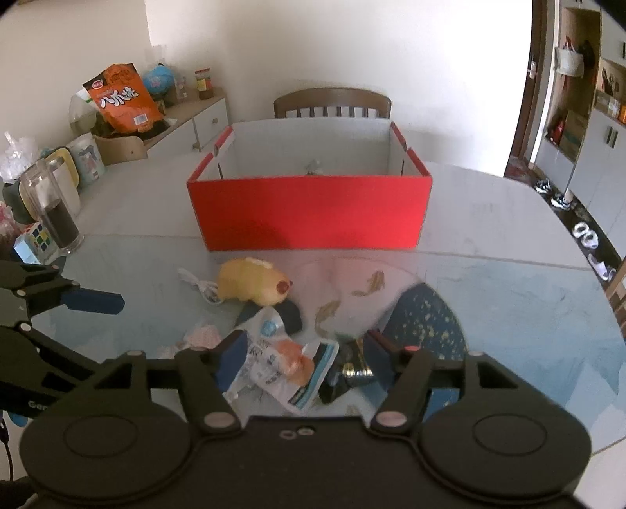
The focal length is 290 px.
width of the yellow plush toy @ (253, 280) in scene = 4 centimetres
